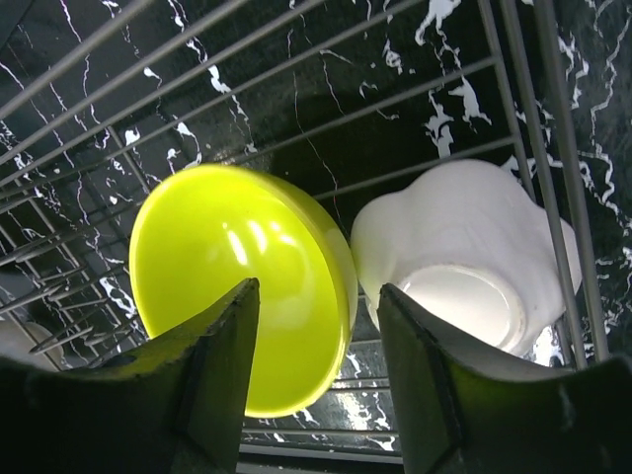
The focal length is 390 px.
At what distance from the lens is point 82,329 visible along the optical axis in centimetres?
36.8

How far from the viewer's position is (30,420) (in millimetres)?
40

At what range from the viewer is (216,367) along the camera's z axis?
94 millimetres

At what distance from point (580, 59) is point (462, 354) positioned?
0.446 ft

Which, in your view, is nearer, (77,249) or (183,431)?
(183,431)

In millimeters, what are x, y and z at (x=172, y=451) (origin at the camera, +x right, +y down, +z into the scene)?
(-26, 38, 68)

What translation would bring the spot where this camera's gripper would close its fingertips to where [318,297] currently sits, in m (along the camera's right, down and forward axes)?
(0.001, 0.007, 0.034)

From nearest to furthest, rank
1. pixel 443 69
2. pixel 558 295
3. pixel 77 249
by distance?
pixel 558 295, pixel 443 69, pixel 77 249

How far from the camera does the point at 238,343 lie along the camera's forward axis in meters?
0.116

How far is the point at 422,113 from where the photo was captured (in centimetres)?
17.6

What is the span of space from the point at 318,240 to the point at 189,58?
13.3 centimetres

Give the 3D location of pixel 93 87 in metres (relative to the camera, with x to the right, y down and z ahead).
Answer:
(-0.137, -0.093, 0.231)

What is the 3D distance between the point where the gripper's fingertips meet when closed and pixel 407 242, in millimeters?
41

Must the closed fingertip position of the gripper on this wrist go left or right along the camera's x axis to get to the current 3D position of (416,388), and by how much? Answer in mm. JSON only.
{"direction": "right", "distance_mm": 25}

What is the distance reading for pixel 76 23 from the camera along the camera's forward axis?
21.3 cm

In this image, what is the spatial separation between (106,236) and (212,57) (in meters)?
0.173

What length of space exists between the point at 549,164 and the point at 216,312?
0.153 metres

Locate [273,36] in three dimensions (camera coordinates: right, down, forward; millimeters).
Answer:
(-22, -97, 182)

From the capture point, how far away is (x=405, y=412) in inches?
4.08

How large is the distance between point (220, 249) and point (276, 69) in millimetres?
93

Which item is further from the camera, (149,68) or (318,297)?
(149,68)

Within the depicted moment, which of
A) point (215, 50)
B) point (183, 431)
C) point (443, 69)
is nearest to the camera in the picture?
point (183, 431)

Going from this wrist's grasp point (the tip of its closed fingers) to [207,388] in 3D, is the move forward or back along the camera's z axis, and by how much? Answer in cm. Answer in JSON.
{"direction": "back", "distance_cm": 6.3}

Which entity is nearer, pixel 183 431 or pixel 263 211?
pixel 183 431

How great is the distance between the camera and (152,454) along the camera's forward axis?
64 millimetres

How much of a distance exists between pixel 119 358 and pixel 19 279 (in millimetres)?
387

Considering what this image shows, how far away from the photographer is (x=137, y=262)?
0.173 m
